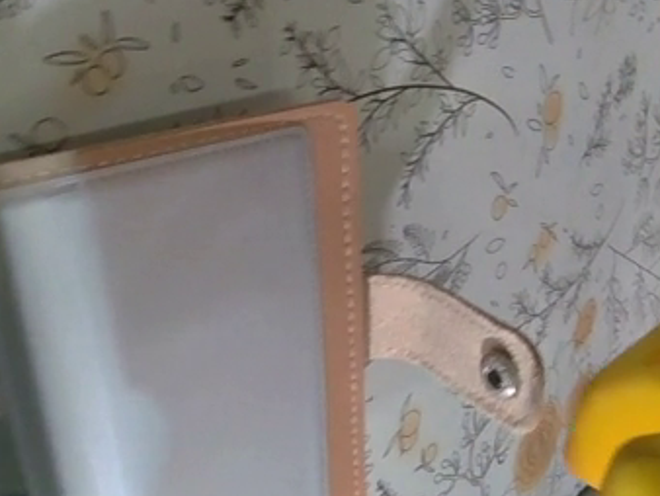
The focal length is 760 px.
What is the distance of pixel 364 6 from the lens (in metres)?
0.18

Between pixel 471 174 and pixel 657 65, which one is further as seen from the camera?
pixel 657 65

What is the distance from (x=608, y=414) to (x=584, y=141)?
0.20 metres

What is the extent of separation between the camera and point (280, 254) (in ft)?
0.48

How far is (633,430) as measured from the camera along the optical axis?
0.365 feet

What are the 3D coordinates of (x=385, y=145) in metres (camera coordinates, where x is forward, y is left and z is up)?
(0.193, -0.014, 0.026)

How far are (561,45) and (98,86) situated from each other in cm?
17.8

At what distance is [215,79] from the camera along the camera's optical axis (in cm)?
14.7

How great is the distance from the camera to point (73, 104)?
4.89 inches

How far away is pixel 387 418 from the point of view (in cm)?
22.0

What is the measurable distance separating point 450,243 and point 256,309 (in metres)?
0.10

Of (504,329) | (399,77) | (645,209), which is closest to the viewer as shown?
(504,329)

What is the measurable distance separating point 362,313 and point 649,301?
268mm

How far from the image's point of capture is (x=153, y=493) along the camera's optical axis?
13.7 centimetres

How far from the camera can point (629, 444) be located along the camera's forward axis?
0.314 ft

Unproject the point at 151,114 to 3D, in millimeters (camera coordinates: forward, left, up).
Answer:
(137, 32, 24)

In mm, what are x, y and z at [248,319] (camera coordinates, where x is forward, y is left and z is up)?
(146, 16, -14)

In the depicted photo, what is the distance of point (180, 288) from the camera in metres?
0.13

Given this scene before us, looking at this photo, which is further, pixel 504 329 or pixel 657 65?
pixel 657 65

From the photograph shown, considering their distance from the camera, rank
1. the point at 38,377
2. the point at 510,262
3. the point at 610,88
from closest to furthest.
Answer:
the point at 38,377, the point at 510,262, the point at 610,88

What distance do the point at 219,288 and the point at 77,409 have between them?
3.3cm

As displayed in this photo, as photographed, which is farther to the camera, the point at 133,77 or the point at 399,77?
the point at 399,77
